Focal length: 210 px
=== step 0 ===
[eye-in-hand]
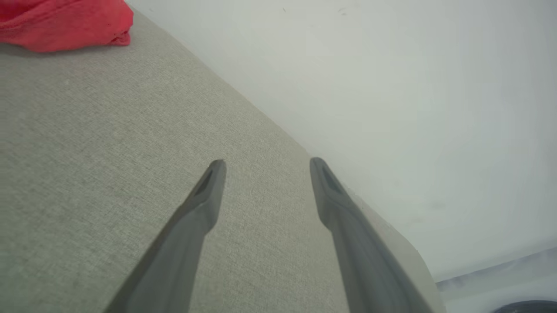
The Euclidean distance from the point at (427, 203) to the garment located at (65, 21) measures 1.020 m.
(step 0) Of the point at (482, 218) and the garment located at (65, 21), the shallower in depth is the garment located at (65, 21).
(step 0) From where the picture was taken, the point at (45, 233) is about 0.134 m away.
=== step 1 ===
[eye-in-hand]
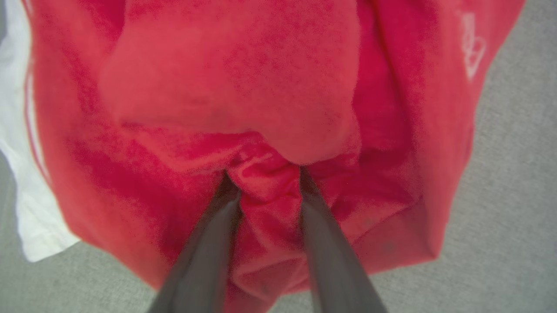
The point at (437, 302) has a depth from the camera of 0.107 m.
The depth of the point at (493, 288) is 0.106 m.
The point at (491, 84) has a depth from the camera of 0.092 m.
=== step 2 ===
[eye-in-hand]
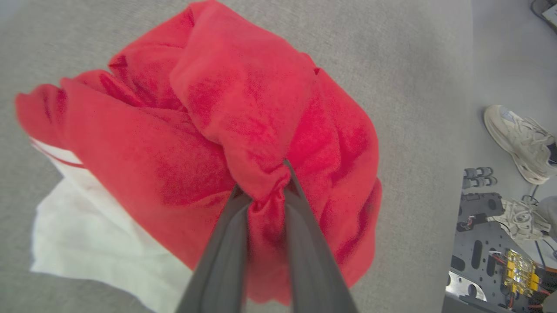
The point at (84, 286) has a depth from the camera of 0.126 m.
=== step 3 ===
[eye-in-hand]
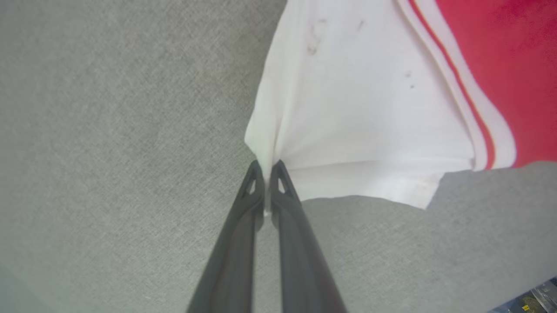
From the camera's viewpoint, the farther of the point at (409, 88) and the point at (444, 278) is the point at (444, 278).
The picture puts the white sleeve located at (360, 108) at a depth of 0.115 m.
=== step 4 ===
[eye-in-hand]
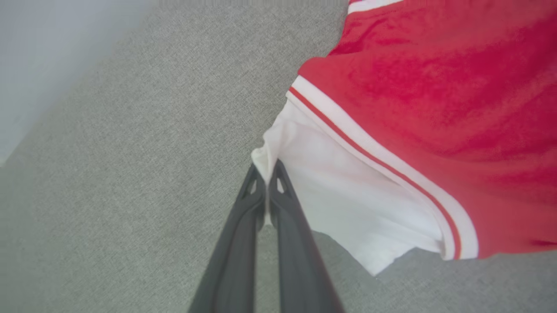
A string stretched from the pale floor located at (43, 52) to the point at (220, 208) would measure 0.345 m.
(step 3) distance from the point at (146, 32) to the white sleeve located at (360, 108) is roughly 0.130 m
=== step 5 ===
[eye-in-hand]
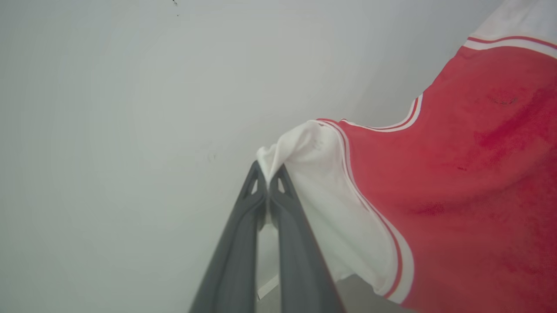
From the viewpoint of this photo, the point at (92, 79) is 0.290 m away.
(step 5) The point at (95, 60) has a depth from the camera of 0.286 m.
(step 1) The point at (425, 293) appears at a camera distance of 0.106 m.
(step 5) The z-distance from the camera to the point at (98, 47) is 0.283 m.
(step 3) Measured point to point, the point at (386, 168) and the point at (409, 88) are 0.046 m apart.
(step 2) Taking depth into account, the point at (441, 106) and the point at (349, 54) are 0.129 m apart.
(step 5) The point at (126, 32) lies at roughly 0.288 m from the camera.
